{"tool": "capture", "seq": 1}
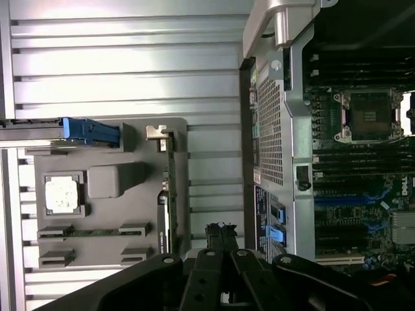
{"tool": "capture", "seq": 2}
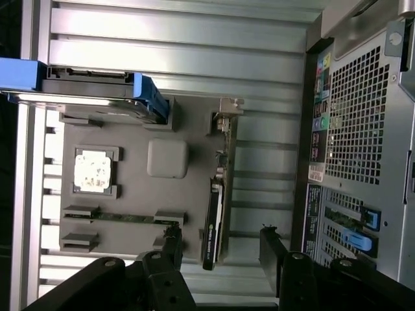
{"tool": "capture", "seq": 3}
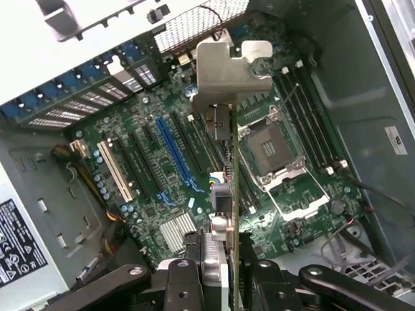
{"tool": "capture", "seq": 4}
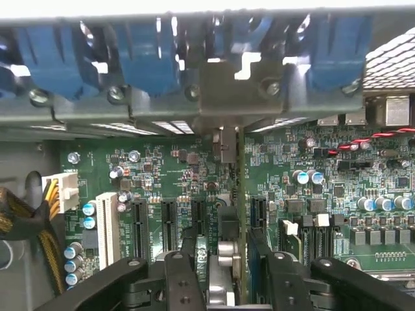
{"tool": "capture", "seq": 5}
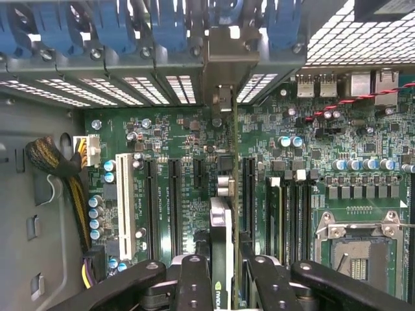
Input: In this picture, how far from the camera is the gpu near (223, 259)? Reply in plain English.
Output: From where the picture was taken, the gpu near (223, 259) is about 13.9 cm away.
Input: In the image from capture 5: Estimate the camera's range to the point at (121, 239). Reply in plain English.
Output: The distance between the lens and the point at (121, 239) is 20.4 cm.
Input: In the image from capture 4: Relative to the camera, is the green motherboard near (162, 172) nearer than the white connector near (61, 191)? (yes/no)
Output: No
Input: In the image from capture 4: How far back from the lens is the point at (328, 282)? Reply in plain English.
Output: The estimated depth of the point at (328, 282) from the camera is 9.1 cm.
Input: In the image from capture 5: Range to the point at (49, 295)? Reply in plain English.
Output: The range from the camera to the point at (49, 295) is 17.2 cm.
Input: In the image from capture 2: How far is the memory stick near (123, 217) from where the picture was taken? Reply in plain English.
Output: Along the camera's viewing axis, the memory stick near (123, 217) is 31.1 cm out.
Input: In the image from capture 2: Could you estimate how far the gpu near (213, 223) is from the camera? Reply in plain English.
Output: The camera is separated from the gpu near (213, 223) by 25.2 cm.
